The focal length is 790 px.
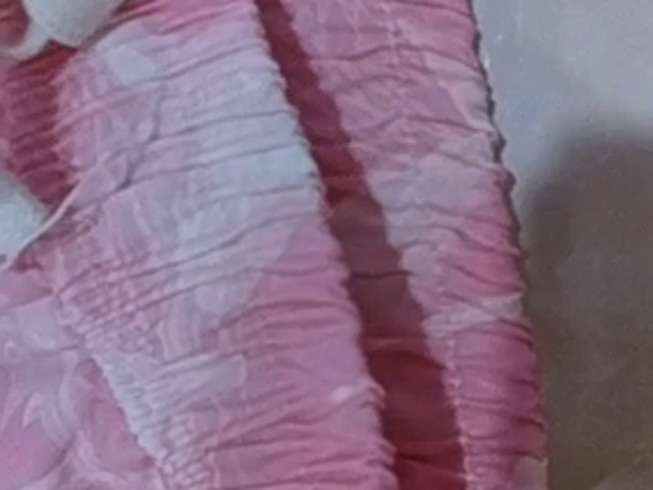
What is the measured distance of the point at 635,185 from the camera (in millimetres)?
107

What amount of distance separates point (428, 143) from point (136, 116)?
46mm

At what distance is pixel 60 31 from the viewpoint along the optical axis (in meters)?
0.12

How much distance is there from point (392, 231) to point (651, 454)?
0.176ft

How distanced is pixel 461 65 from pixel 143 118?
0.05 m

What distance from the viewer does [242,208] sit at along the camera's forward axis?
0.391 ft

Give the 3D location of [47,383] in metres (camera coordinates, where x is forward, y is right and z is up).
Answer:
(0.141, -0.053, -0.026)

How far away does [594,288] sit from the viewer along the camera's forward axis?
0.11 meters

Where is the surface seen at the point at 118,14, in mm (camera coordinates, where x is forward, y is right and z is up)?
(121, -34, 37)

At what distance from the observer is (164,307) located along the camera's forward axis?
0.403 ft

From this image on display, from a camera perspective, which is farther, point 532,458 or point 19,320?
point 19,320

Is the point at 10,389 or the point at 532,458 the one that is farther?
the point at 10,389

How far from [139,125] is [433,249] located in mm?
50

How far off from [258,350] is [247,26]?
5.0 cm

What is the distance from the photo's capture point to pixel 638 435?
111 mm

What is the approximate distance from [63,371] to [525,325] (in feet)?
0.27

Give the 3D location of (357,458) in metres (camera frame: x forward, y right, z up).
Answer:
(0.110, 0.004, -0.031)

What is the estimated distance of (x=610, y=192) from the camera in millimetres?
108

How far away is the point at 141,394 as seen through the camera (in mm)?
125

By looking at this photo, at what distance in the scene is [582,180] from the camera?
10.9 cm

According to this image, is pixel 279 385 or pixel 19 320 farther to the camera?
pixel 19 320
